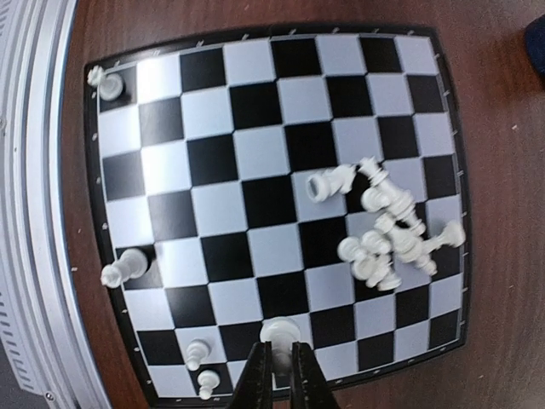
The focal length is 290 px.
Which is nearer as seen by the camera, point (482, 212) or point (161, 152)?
point (161, 152)

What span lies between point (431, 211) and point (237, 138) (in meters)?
0.146

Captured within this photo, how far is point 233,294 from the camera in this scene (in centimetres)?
18.3

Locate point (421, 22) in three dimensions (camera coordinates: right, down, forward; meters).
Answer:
(0.128, -0.159, 0.200)

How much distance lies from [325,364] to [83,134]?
0.256m

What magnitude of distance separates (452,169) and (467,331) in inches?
5.63

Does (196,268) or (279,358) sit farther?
(196,268)

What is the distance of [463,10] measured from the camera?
203 mm

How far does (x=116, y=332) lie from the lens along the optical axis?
0.196 m

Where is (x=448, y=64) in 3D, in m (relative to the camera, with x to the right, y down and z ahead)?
(0.151, -0.121, 0.203)

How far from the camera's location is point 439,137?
0.618 ft

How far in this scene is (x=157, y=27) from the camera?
187mm

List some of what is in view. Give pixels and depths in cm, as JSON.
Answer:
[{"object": "board", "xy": [255, 153], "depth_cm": 18.0}]

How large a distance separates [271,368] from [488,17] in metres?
0.358

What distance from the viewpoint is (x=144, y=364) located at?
18.2cm

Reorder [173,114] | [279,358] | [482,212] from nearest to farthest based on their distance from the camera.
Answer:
1. [279,358]
2. [173,114]
3. [482,212]

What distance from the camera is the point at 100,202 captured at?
0.174 m

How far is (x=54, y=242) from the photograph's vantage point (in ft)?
0.621
